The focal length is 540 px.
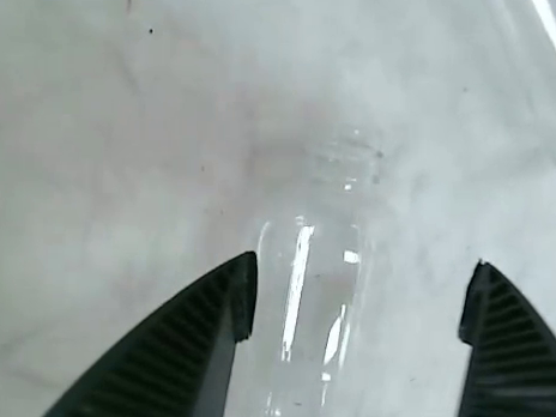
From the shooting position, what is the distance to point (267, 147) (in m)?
0.15

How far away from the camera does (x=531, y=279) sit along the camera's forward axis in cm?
15.6

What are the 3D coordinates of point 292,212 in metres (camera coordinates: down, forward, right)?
(0.001, 0.156, 0.004)

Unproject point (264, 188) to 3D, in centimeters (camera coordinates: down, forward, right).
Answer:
(-0.6, 15.5, -0.4)

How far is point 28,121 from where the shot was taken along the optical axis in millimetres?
155

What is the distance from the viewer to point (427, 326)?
0.528 ft

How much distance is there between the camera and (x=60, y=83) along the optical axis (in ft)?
0.50

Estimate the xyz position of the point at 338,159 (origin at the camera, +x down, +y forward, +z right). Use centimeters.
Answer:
(-1.4, 15.2, 1.7)

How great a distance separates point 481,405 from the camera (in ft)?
0.28

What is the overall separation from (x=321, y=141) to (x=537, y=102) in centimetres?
6.0

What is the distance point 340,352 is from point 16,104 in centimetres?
11.7

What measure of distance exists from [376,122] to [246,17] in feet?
0.15

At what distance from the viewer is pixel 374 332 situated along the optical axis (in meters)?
0.16

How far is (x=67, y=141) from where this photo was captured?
0.510 feet

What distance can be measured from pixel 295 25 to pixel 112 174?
0.07 m

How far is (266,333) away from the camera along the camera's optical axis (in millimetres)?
164

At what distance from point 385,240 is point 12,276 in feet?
0.36
